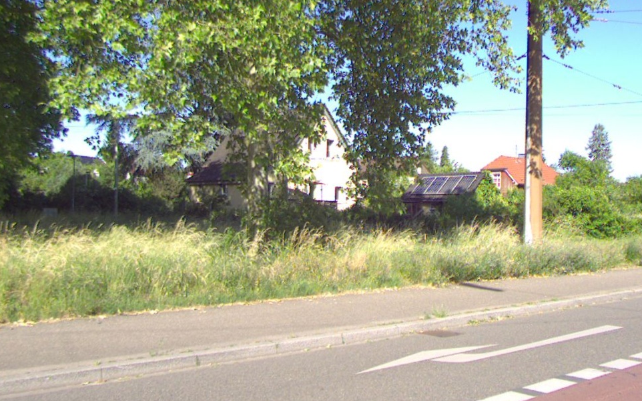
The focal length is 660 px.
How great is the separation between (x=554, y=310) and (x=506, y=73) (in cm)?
655

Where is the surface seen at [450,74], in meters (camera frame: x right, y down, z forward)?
(2.94, -2.75, 15.03)

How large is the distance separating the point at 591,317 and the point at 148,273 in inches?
263

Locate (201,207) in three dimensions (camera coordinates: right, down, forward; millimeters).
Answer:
(-7368, 447, 40910)

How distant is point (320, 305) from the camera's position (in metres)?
9.80

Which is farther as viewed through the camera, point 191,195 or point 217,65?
point 191,195

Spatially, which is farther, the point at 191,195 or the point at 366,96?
the point at 191,195

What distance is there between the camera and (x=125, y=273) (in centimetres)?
934

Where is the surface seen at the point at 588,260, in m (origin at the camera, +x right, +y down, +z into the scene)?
(6.63, 1.43, 16.32)

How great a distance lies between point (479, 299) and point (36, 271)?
6772 millimetres

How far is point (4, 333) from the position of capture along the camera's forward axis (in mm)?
7349

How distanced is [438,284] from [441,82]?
5.13 m

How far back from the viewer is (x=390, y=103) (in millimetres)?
17069

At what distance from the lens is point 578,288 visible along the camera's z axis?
12.7m

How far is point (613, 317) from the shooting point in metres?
9.88

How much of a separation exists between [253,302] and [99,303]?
2.22 metres

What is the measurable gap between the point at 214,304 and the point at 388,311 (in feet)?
8.20

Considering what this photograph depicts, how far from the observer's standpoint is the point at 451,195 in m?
34.7

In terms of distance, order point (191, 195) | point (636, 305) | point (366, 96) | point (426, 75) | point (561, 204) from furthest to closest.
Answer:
point (191, 195), point (561, 204), point (366, 96), point (426, 75), point (636, 305)

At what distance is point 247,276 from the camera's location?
33.4 ft

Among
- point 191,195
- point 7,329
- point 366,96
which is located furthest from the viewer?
point 191,195

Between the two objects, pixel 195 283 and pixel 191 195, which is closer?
pixel 195 283

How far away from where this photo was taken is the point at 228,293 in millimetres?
9938
